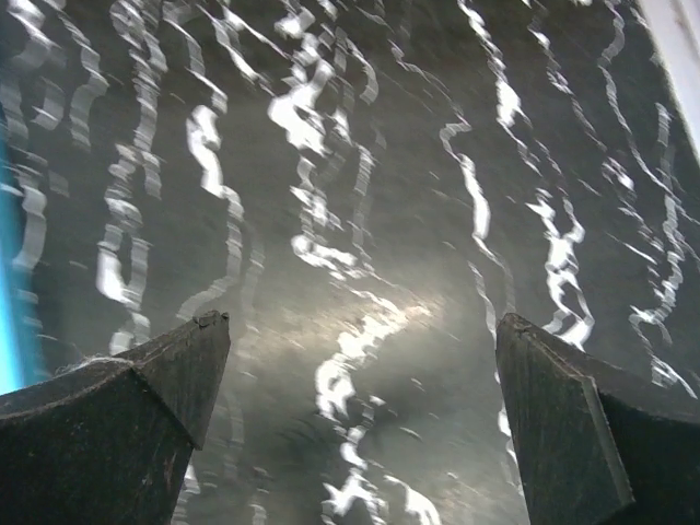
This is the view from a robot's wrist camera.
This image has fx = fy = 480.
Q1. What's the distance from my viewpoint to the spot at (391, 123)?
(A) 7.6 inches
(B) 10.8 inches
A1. (B)

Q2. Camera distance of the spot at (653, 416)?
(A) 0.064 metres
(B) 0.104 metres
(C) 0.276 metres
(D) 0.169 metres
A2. (A)

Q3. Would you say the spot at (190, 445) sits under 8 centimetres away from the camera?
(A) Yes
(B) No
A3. (B)

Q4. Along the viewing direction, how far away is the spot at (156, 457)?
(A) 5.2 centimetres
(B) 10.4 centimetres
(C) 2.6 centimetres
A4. (B)

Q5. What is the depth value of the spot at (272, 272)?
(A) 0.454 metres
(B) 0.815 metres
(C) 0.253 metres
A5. (C)

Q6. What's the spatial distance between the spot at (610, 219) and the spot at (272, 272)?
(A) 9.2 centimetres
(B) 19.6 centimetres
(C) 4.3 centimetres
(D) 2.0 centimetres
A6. (B)

